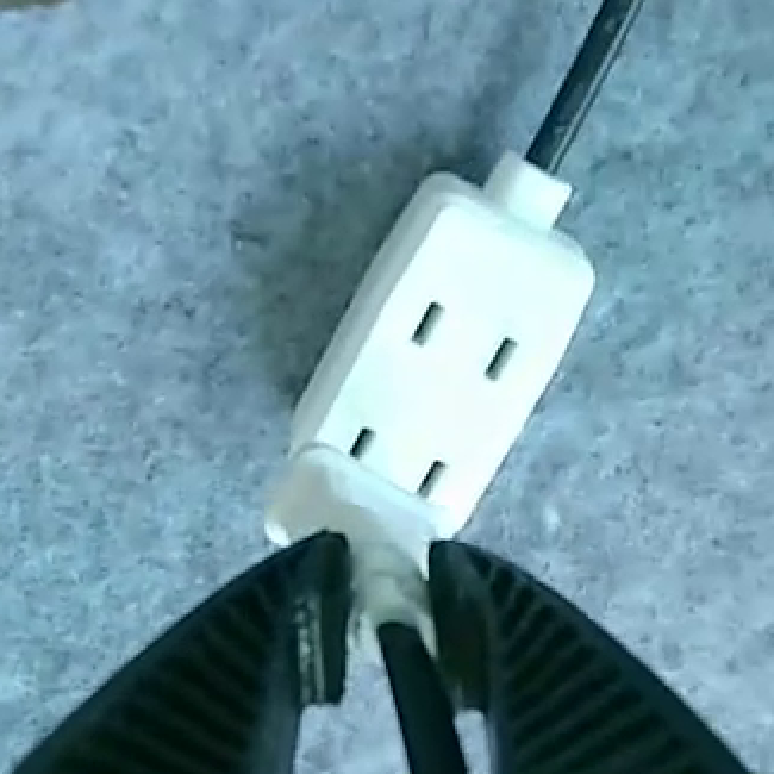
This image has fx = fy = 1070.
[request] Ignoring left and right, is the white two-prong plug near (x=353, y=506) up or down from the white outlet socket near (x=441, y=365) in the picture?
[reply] Down
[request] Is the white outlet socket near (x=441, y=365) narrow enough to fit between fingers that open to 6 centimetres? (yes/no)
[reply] Yes
